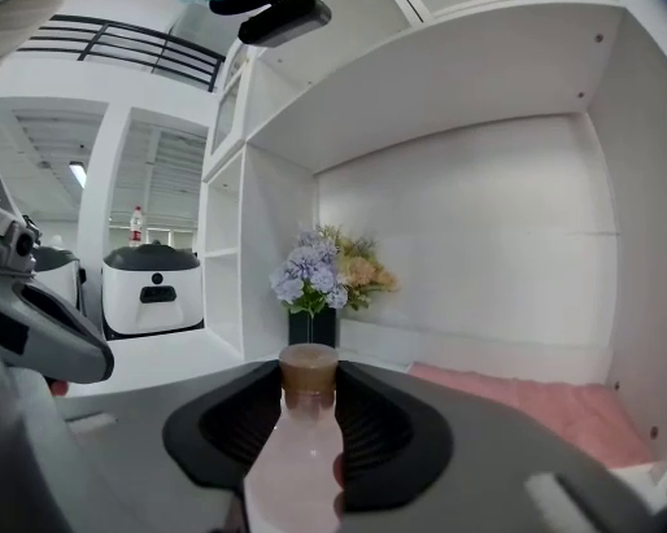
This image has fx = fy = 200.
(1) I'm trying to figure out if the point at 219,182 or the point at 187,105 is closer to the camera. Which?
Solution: Closer: the point at 219,182
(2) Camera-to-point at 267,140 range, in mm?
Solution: Close to 472 mm.
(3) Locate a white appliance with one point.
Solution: 153,285
